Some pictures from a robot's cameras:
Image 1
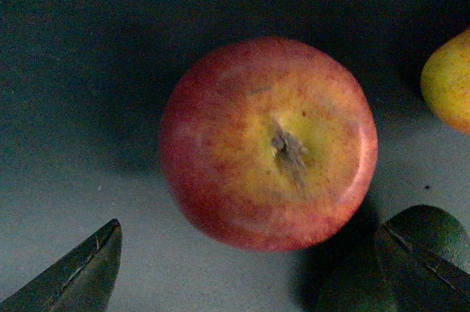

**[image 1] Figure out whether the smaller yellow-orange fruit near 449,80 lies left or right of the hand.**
right

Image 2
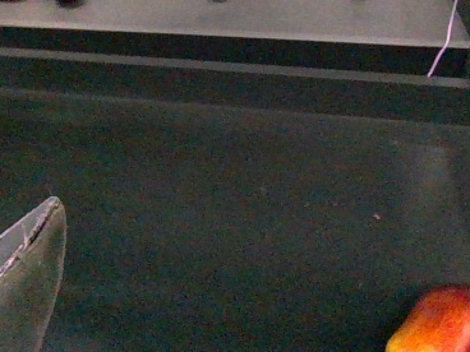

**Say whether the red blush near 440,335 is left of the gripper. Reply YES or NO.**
NO

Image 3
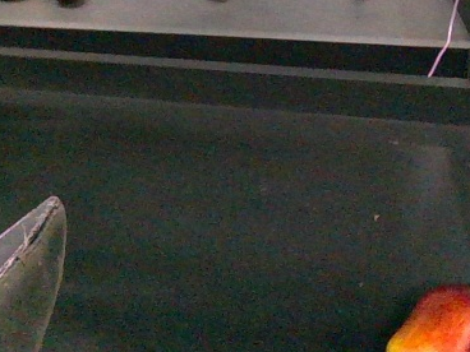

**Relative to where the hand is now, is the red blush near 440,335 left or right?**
right

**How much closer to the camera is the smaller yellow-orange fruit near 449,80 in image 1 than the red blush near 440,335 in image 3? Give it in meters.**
0.318

